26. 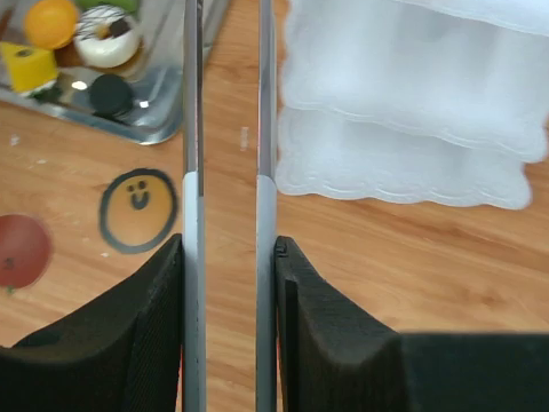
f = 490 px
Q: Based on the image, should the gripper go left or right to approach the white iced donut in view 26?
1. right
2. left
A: 2
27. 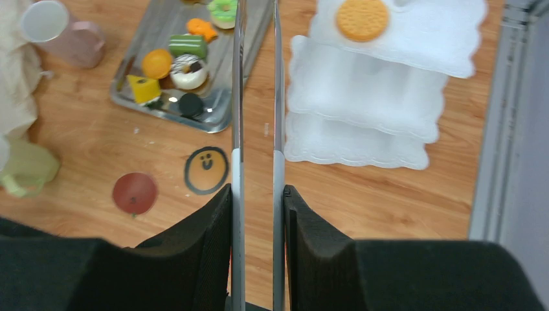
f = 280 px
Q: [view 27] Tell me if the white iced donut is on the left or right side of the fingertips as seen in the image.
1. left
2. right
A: 1
